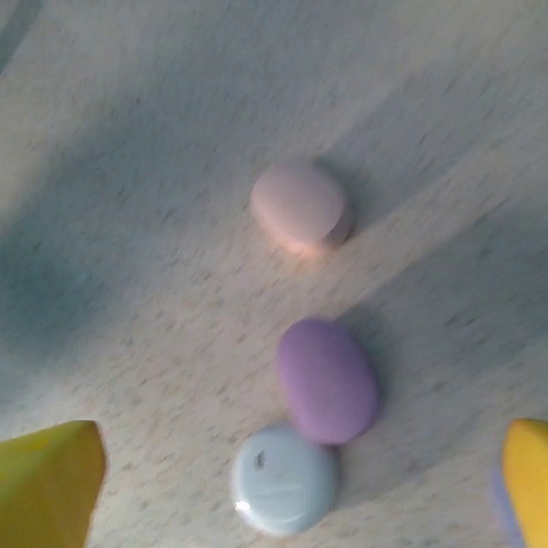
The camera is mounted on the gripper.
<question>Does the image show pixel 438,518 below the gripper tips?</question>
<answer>Yes.</answer>
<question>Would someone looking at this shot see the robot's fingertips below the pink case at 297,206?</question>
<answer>Yes.</answer>
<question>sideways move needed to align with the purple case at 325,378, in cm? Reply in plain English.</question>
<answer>The lateral move that lines the hand up with the purple case at 325,378 is 1.2 cm right.</answer>
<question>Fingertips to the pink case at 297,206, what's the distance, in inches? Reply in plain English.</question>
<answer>The distance separating the pink case at 297,206 from the fingertips is 6.3 in.</answer>
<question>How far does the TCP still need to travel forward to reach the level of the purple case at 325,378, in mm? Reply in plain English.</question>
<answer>Projected onto the approach axis, the distance from the fingertips to the purple case at 325,378 comes to 92 mm.</answer>
